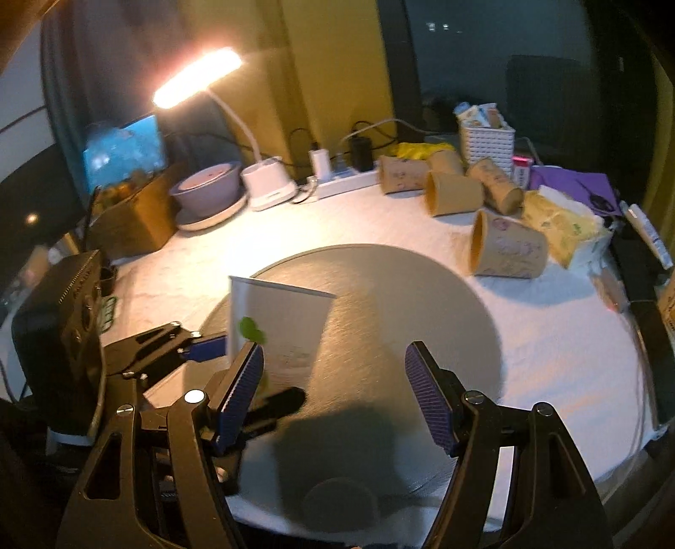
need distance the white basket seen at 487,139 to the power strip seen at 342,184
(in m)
I'd say 0.294m.
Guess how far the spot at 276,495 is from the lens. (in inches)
Looks like 5.4in.
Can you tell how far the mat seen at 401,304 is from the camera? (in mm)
255mm from the camera.
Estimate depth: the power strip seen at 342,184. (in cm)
It's about 47.8cm away.
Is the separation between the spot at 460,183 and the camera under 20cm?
No
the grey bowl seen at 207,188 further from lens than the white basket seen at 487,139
Yes
